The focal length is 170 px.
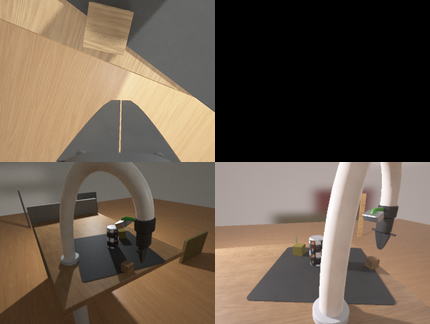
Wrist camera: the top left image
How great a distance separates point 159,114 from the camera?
101.6cm

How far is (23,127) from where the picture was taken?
1.086 meters

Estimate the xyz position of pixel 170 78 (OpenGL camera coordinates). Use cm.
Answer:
(7.9, 0.4, -21.2)

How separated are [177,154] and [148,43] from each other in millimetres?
1165

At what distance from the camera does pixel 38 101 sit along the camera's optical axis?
1007 mm

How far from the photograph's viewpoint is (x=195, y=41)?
192 millimetres

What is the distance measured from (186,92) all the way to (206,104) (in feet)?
0.110

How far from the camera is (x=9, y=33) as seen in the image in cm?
86.0

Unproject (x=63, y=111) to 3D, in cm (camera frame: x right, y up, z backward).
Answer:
(-25.1, -17.5, -102.8)

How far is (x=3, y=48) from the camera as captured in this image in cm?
89.1

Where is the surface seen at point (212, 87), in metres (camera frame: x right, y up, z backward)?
(0.136, -0.008, -0.215)

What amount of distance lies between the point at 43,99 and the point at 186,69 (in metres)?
0.923

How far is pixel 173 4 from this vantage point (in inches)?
7.02

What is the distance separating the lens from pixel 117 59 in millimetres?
208

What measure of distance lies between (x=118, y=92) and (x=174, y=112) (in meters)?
0.361

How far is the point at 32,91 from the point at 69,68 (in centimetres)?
25.4

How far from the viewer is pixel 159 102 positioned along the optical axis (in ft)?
3.221
